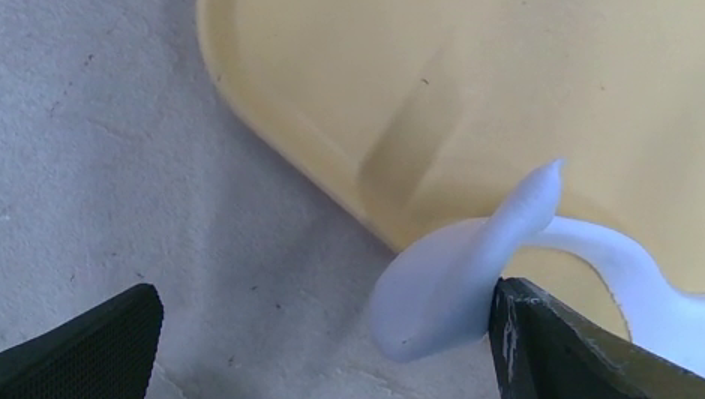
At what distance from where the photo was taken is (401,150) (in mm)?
175

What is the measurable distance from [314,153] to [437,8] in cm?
5.0

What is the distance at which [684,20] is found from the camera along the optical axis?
0.18m

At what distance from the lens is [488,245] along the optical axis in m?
0.14

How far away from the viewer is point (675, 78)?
0.593ft

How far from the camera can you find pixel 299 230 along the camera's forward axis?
17.9 centimetres

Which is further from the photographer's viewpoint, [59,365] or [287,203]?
[287,203]

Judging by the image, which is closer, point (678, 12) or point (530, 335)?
point (530, 335)

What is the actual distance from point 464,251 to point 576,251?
63 mm

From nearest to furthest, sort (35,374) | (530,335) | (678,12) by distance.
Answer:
(35,374) → (530,335) → (678,12)

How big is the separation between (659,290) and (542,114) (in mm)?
69

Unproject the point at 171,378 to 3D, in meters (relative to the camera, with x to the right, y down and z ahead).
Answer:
(-0.051, 0.051, 0.185)

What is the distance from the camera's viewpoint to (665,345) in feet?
0.66

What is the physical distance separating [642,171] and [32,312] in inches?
6.93

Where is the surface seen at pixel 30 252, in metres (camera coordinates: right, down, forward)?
(-0.084, 0.014, 0.170)

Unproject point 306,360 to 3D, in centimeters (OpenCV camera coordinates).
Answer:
(-1.3, 4.7, 19.0)

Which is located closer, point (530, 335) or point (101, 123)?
point (530, 335)

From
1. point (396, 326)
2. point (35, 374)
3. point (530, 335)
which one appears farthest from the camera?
point (396, 326)

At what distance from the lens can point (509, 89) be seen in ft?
0.57

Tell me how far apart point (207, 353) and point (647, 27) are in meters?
0.15

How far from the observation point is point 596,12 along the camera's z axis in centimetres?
17.2

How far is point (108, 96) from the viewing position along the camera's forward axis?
16.2 cm

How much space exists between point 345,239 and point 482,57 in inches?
2.45
